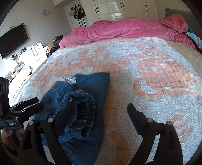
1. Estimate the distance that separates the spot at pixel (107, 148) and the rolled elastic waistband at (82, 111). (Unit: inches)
The distance is about 3.2 inches.
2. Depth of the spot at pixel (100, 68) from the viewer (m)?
Around 0.274 metres.
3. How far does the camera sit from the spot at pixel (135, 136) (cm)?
That's 10.1 centimetres.
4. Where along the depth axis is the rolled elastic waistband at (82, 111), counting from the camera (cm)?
Maybe 13.1 centimetres.
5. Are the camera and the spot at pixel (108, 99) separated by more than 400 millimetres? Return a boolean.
False
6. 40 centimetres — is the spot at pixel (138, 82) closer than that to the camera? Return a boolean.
True
